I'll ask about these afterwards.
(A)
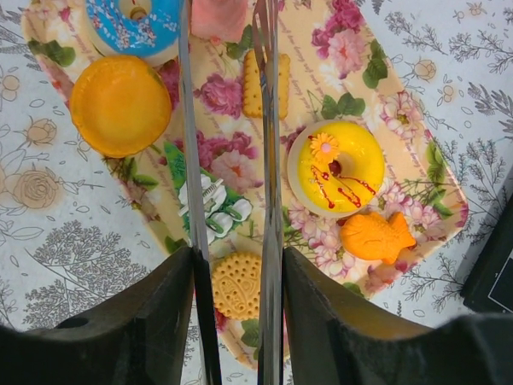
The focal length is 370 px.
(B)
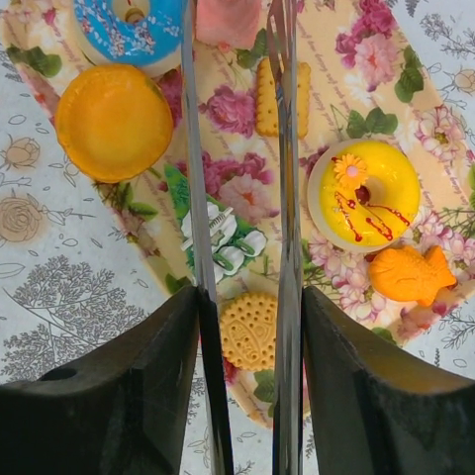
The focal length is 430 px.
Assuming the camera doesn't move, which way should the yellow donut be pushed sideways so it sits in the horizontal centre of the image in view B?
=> Left.
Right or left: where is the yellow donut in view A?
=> Right.
